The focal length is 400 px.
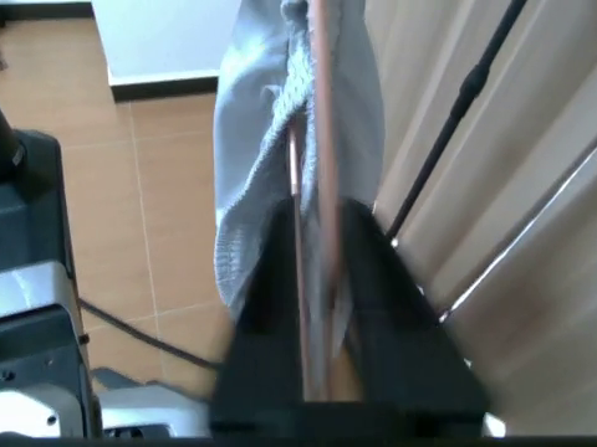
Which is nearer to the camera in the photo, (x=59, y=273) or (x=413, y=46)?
(x=59, y=273)

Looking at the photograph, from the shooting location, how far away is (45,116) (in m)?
1.69

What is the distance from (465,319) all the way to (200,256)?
31.82 inches

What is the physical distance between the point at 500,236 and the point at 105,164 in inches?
54.44

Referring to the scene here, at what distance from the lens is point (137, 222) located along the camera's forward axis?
4.563 ft

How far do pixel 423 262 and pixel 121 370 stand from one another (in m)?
0.86

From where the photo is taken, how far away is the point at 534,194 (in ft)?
2.42

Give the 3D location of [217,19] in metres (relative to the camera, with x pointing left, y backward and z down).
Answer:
(0.340, -1.684, -0.854)

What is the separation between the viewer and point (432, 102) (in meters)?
0.89

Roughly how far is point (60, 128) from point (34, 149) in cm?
138.2

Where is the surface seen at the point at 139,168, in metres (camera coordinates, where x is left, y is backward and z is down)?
(0.608, -1.546, -0.212)

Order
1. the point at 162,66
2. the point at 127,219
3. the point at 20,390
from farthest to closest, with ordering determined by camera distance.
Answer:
the point at 162,66
the point at 127,219
the point at 20,390

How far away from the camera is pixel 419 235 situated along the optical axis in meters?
1.05

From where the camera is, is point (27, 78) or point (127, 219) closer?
point (127, 219)

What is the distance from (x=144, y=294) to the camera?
122.9 cm

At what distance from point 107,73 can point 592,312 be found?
2.04 m

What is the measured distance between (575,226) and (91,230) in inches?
52.87

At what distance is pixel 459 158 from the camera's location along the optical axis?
0.86 metres

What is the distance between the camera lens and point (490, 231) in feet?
2.80

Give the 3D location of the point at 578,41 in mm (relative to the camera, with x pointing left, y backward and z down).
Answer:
(-380, -552, -247)

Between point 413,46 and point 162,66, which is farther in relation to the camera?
point 162,66

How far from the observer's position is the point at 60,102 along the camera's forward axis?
1.75 m

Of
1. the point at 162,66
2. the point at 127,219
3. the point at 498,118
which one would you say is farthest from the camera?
the point at 162,66
